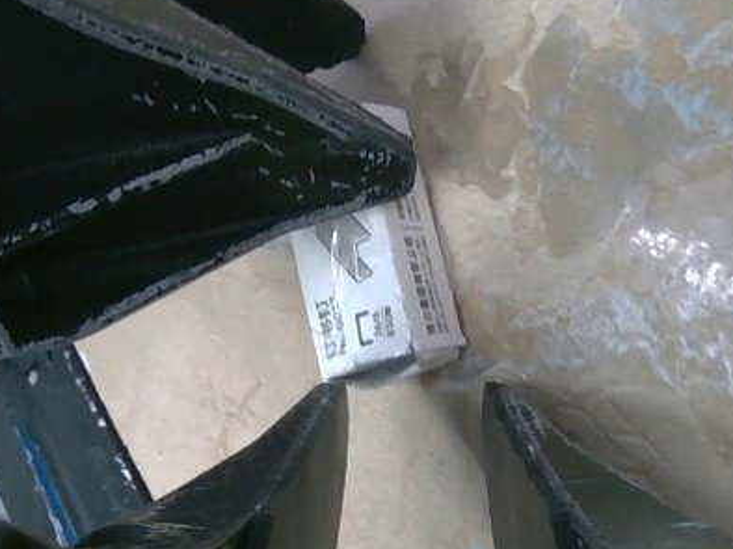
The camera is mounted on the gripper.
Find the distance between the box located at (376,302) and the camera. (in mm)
152
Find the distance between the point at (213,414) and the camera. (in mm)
233
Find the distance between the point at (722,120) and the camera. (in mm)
115
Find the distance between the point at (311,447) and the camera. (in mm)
105
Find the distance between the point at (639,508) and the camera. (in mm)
80
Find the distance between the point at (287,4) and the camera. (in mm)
160
